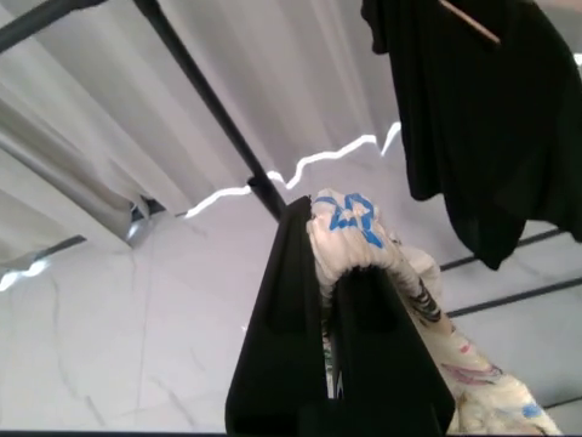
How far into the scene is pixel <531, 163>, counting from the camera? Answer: That's 0.571 metres.
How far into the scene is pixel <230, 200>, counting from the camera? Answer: That's 1.769 metres.
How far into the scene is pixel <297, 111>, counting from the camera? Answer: That's 1.522 metres.
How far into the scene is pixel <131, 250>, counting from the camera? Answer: That's 1.837 metres.
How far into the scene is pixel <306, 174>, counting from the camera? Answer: That's 1.709 metres.
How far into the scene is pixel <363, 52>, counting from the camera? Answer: That's 1.332 metres.
